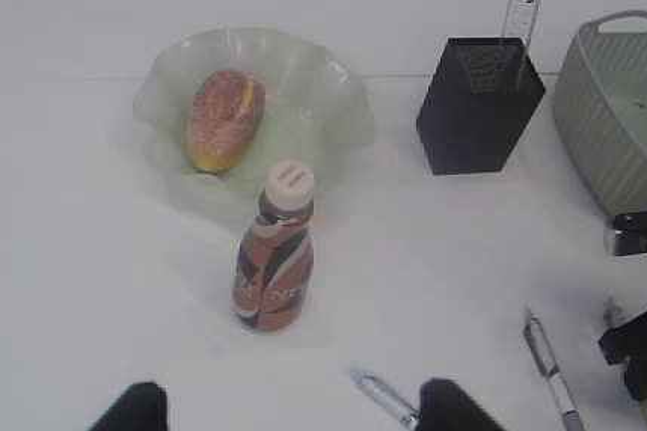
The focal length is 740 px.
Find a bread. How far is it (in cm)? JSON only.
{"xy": [228, 101], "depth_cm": 65.9}
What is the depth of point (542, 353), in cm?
60.9
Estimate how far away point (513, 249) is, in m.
0.676
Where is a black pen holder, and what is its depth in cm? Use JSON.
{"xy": [486, 89], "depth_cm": 65.2}
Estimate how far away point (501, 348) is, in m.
0.615
